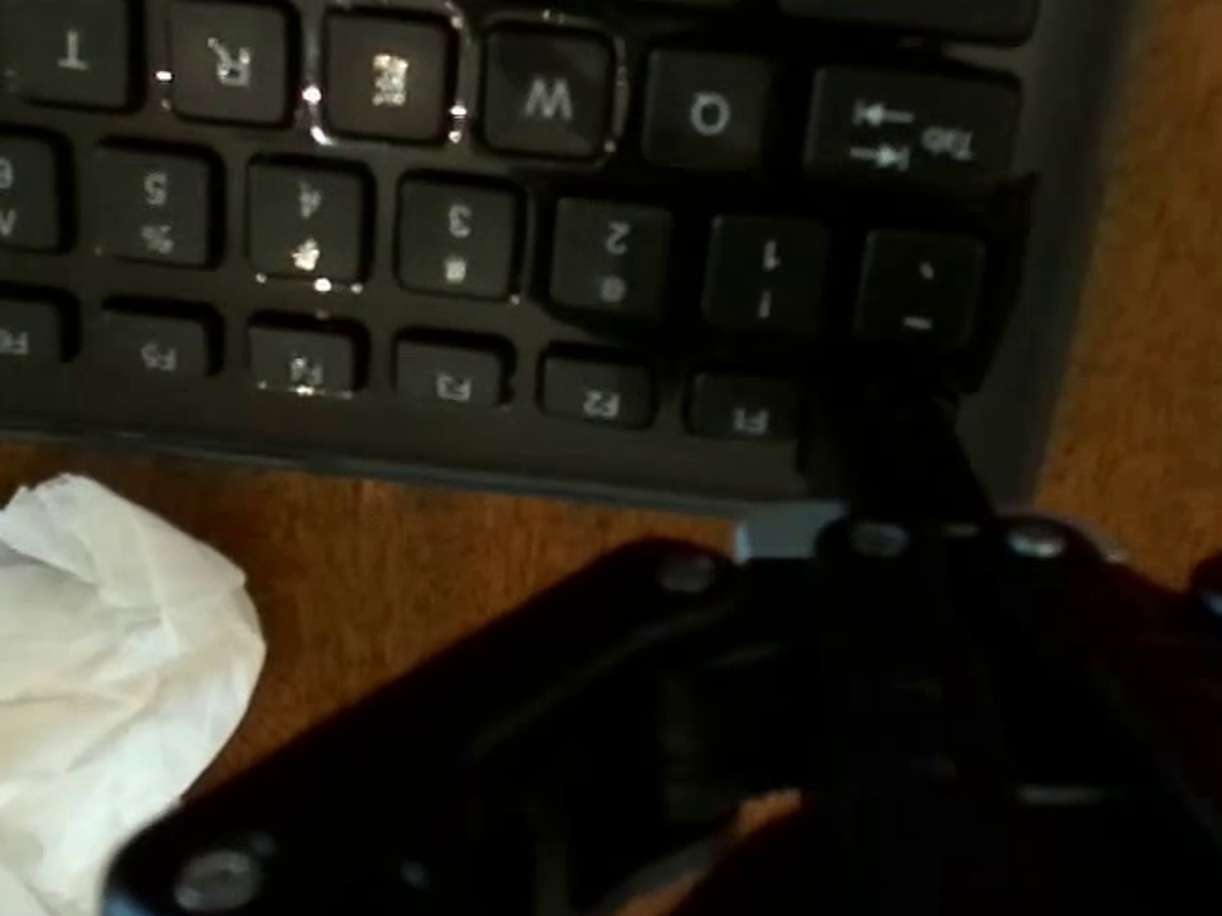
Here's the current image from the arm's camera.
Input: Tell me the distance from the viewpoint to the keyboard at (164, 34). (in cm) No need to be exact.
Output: approximately 16cm
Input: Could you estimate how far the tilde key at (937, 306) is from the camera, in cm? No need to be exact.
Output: approximately 17cm
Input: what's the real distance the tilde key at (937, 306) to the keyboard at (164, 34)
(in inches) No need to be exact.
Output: approximately 4in
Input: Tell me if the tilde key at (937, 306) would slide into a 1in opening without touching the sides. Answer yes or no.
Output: yes
